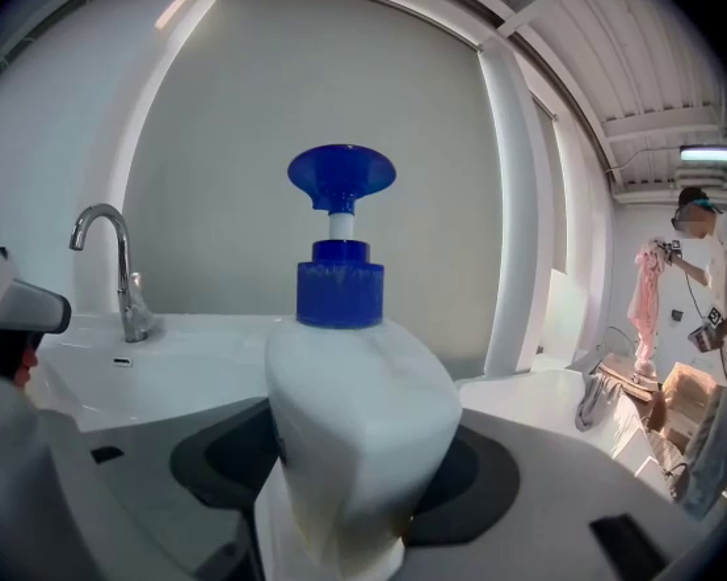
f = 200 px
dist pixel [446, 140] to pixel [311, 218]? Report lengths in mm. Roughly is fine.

about 690mm

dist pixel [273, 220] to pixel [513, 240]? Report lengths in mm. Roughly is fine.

about 1063mm

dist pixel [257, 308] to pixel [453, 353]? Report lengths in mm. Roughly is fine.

about 842mm

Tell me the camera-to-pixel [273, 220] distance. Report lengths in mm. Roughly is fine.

about 534mm

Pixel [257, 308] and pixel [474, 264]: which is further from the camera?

pixel [474, 264]

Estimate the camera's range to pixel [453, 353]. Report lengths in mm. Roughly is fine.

about 871mm

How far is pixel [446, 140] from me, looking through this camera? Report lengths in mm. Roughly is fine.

about 719mm

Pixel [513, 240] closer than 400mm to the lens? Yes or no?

no

